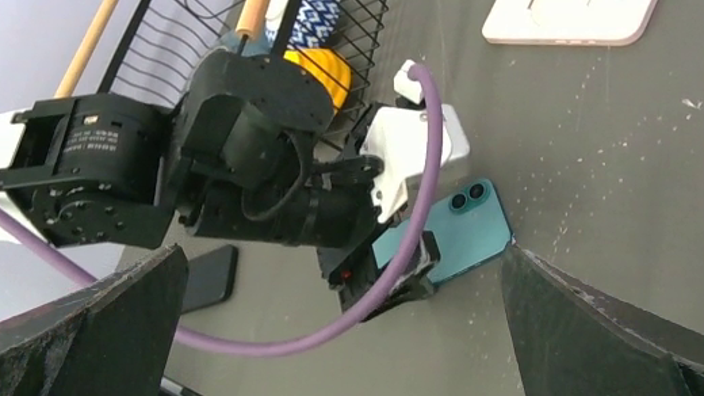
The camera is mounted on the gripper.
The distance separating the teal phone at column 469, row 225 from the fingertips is 30.4 cm.
